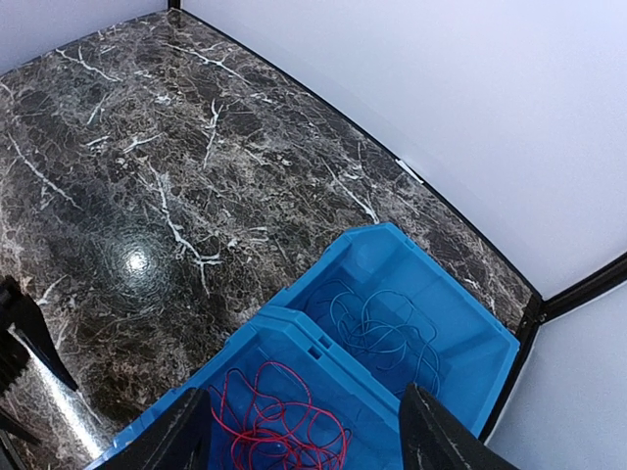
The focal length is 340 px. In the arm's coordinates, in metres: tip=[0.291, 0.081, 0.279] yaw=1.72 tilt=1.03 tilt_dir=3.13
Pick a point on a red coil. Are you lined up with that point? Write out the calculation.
Red coil: pixel (265, 428)
Going straight down, the gripper lands at: (244, 417)
Offset right in the image ≈ 0.022 m
Offset up in the image ≈ -0.011 m
Image right, in the arm's axes = (cos(yaw), sin(yaw)) = (cos(1.72), sin(1.72)) = (-0.149, 0.989)
Image up, in the arm's axes = (-sin(yaw), cos(yaw)) = (-0.989, -0.149)
Move = offset right · image right + offset up · image up = 0.022 · (-0.149, 0.989) + (-0.011) · (-0.989, -0.149) = (0.008, 0.023) m
Target = tip + move = (0.291, 0.081) + (0.008, 0.023) = (0.299, 0.104) m
Distance to move = √(0.008² + 0.023²) = 0.024 m
Lined up (within 0.02 m)? 0.024 ≥ 0.02, so no
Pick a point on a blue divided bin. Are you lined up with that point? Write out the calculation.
Blue divided bin: pixel (375, 291)
Going straight down, the gripper lands at: (244, 417)
Offset right in the image ≈ 0.149 m
Offset up in the image ≈ 0.150 m
Image right, in the arm's axes = (cos(yaw), sin(yaw)) = (cos(1.72), sin(1.72)) = (-0.149, 0.989)
Image up, in the arm's axes = (-sin(yaw), cos(yaw)) = (-0.989, -0.149)
Move = offset right · image right + offset up · image up = 0.149 · (-0.149, 0.989) + 0.150 · (-0.989, -0.149) = (-0.171, 0.125) m
Target = tip + move = (0.291, 0.081) + (-0.171, 0.125) = (0.120, 0.206) m
Distance to move = √((-0.171)² + 0.125²) = 0.212 m
Lined up (within 0.02 m)? 0.212 ≥ 0.02, so no
